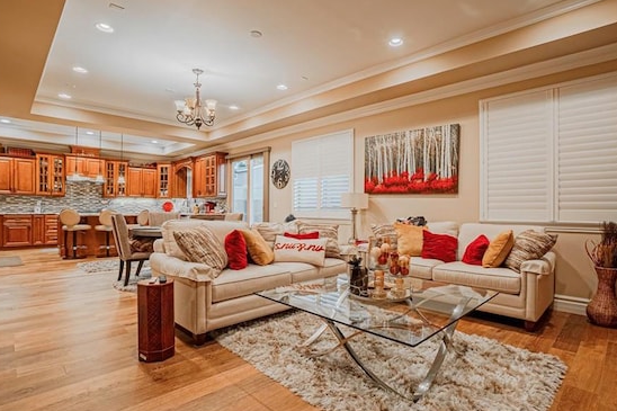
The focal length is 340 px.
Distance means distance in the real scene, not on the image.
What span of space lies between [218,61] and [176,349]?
3543mm

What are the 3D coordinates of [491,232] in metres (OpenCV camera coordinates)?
(2.09, 0.31, 3.71)

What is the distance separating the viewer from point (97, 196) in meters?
10.1

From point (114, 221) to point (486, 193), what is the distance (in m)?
4.87

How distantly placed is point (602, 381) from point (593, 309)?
4.29ft

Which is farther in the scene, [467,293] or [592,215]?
[592,215]

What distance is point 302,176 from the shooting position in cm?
653

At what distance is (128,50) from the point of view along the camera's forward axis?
4.26 meters

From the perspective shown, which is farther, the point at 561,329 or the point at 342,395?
the point at 561,329

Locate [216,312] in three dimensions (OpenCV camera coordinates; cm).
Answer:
(-74, 87, 275)

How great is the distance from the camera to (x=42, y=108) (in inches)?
243

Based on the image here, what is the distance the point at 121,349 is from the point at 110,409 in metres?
0.87

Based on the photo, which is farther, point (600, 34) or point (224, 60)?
point (224, 60)

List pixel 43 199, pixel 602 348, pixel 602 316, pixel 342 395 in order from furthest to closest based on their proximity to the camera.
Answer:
pixel 43 199 > pixel 602 316 > pixel 602 348 > pixel 342 395

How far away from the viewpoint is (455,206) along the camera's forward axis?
4.35m

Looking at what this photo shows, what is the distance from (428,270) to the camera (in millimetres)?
3496

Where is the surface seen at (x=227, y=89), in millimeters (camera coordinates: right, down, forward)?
(-1292, -1879, 5583)

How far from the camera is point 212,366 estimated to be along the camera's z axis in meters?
2.34

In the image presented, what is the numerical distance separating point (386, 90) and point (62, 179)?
9.11 meters

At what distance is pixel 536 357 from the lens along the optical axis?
233 centimetres

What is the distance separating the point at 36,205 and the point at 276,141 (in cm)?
700

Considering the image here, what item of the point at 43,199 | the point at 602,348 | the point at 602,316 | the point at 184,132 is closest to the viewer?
the point at 602,348

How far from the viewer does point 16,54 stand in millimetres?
3734
